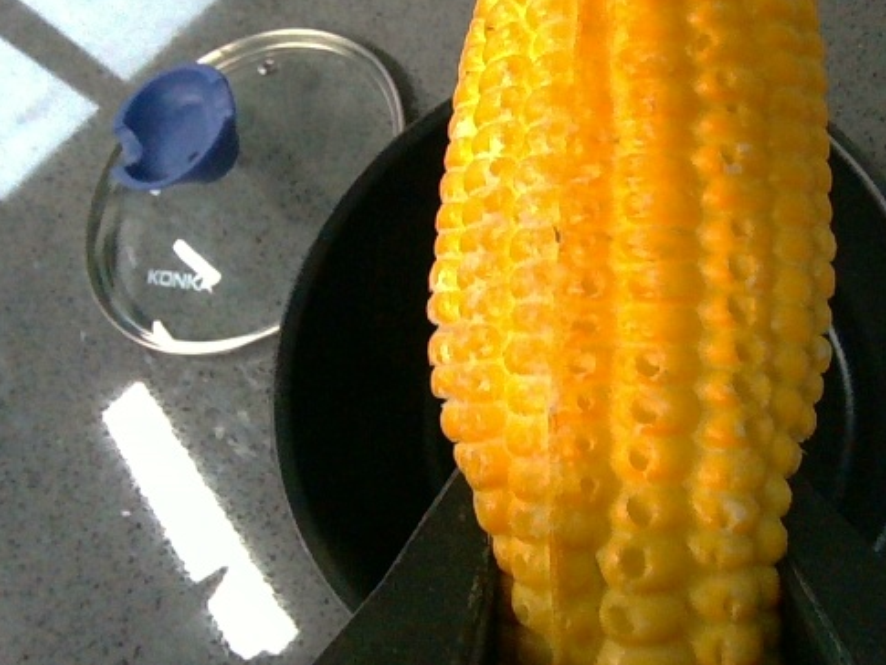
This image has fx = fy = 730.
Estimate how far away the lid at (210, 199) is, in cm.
34.8
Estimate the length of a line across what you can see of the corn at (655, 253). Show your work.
Real span ≈ 4.5 cm
Edge pixels: (437, 253), (833, 253)
Span in the image = 833 - 437 = 396 px
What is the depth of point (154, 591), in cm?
27.2
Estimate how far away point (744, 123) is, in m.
0.08
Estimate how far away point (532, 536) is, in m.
0.07
